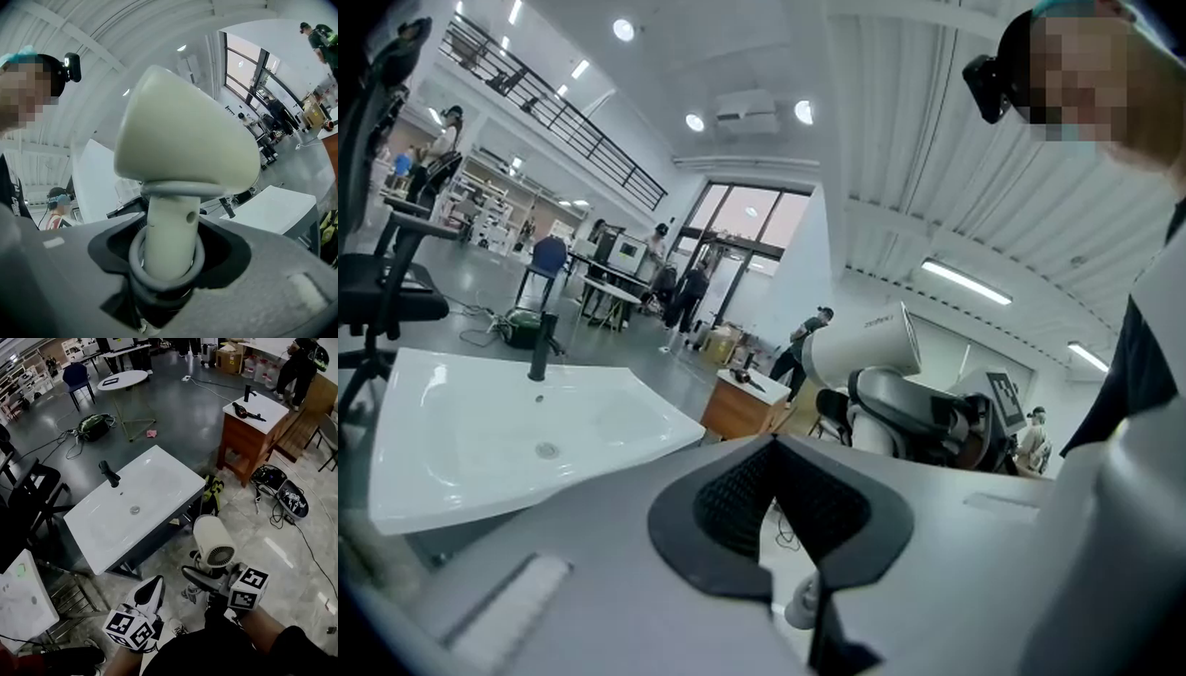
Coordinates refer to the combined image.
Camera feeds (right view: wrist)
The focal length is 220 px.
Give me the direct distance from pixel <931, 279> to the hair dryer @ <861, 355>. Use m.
That's roughly 3.58 m.

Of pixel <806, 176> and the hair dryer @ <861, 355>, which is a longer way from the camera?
Pixel <806, 176> is further away.

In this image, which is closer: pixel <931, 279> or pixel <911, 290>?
Pixel <931, 279> sits closer.

